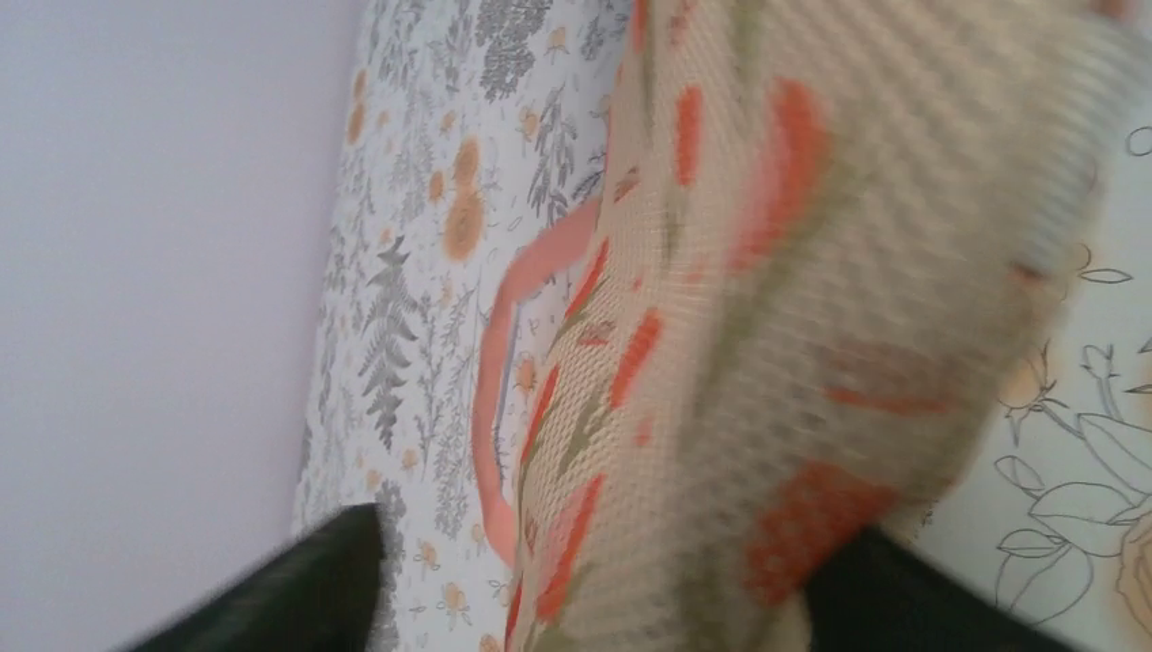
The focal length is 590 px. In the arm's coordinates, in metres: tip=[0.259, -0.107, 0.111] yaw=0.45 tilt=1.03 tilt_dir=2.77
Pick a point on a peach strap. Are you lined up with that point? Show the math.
Peach strap: pixel (553, 251)
Where the gripper would land if it went straight down: (602, 535)
Error right in the picture ≈ -0.140 m
Error up in the picture ≈ 0.113 m
Picture right, in the arm's axes = (cos(yaw), sin(yaw)) = (cos(0.45), sin(0.45)) = (0.900, 0.435)
Picture up, in the arm's axes = (-sin(yaw), cos(yaw)) = (-0.435, 0.900)
Move = error right × picture right + error up × picture up = -0.140 × (0.900, 0.435) + 0.113 × (-0.435, 0.900) = (-0.175, 0.041) m
Target = tip + move = (0.259, -0.107) + (-0.175, 0.041) = (0.084, -0.066) m
Length of the move = √((-0.175)² + 0.041²) = 0.180 m
Lined up (within 0.02 m)? 0.180 ≥ 0.02, so no
